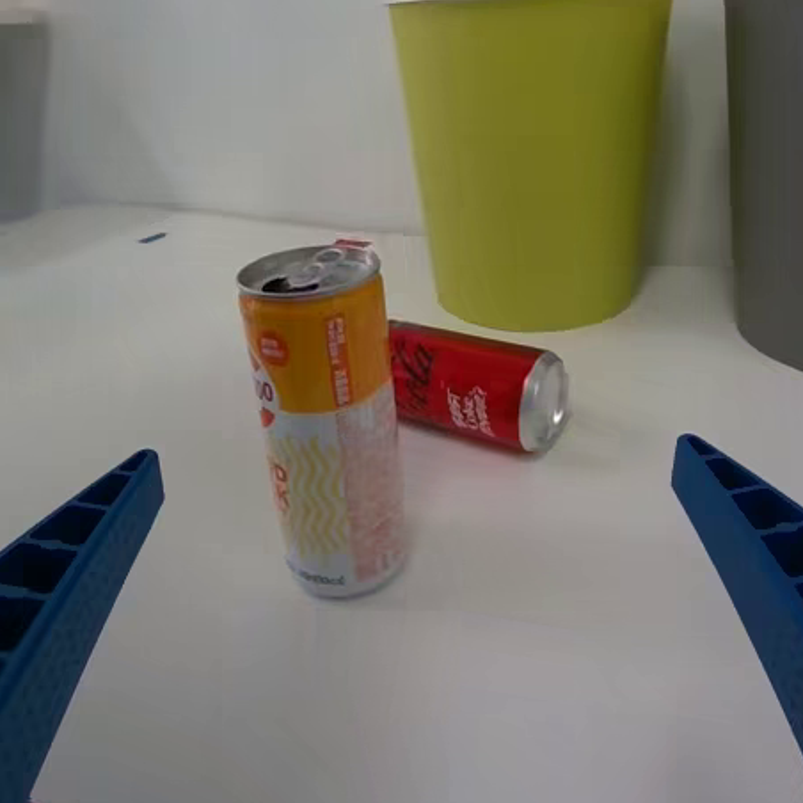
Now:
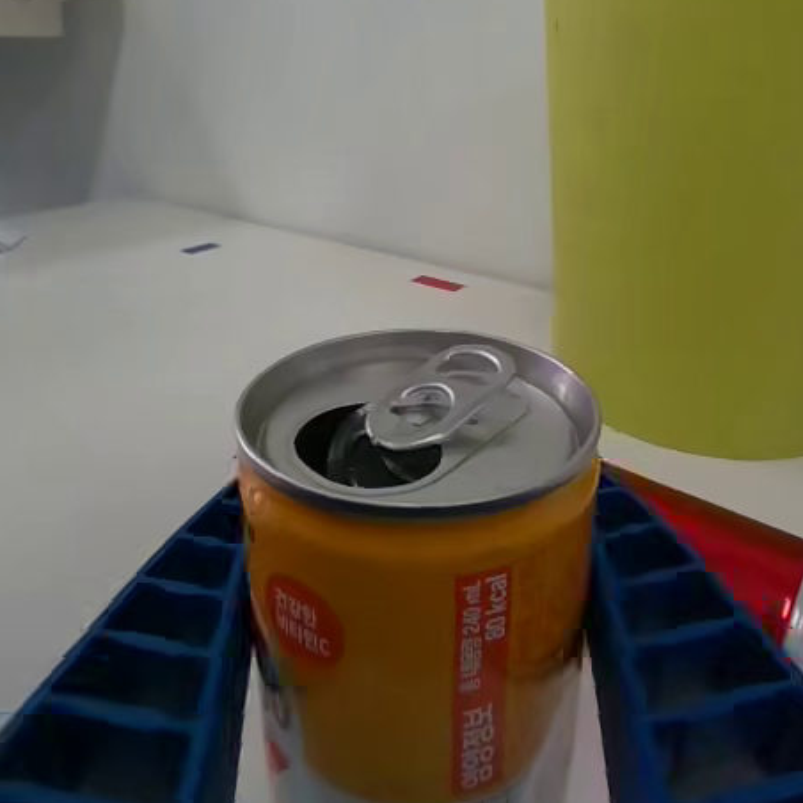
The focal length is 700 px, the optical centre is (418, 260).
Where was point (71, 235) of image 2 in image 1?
[34, 240]
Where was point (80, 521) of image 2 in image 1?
[122, 420]
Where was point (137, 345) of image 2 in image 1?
[124, 314]
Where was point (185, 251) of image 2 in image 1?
[140, 241]
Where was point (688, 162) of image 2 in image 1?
[495, 138]
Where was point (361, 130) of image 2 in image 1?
[276, 126]
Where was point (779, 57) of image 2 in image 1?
[536, 69]
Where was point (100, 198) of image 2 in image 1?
[46, 206]
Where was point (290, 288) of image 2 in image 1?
[234, 260]
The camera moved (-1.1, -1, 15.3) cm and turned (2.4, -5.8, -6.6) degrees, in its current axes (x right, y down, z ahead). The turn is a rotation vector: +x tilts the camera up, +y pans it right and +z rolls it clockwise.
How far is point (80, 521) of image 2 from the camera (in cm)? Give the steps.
In image 1: (122, 420)
Lens distortion: small
Corrected for the turn = (122, 420) rotated by (-2.4, 5.8, 6.6) degrees = (183, 414)
Disparity in y = 414 - 521 = -107 px
Pixels from centre = 414 - 260 = 154 px
Depth = (focal length * move down - pixels from centre * move ahead) / disparity = (700 * (-1) - 154 * 15.3) / (-107) = (-700 - 2356.2) / (-107) = -3056.2 / (-107) = 28.6 cm
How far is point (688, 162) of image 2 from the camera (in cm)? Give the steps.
In image 1: (495, 138)
Lens distortion: small
Corrected for the turn = (495, 138) rotated by (-2.4, 5.8, 6.6) degrees = (579, 180)
Disparity in x = 579 - 688 = -109 px
Pixels from centre = 579 - 418 = 161 px
Depth = (focal length * move right - pixels from centre * move ahead) / disparity = (700 * (-1.1) - 161 * 15.3) / (-109) = (-770 - 2463.3) / (-109) = -3233.3 / (-109) = 29.7 cm
